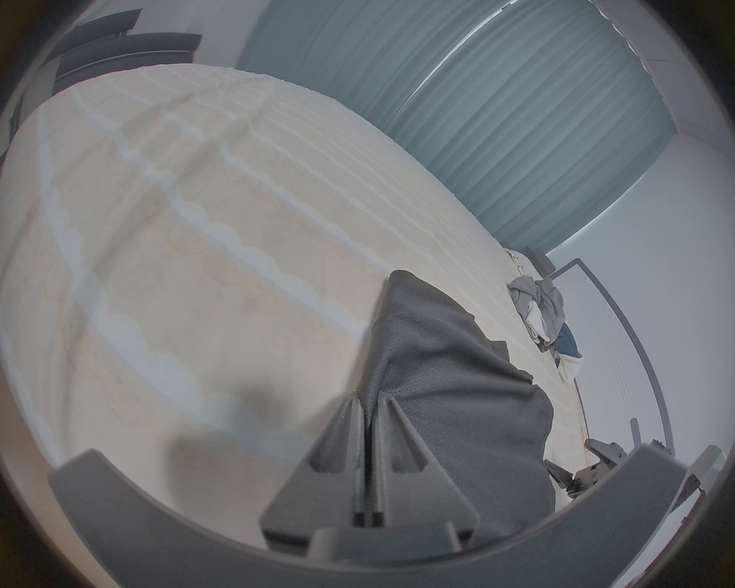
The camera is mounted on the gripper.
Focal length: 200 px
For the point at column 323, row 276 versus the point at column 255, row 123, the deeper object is the point at column 255, row 123.
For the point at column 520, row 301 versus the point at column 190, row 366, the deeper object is the point at column 520, row 301.
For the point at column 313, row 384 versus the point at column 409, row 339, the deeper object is the point at column 409, row 339.
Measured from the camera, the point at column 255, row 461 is 59 mm away.
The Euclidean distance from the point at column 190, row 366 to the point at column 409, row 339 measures 121 mm.
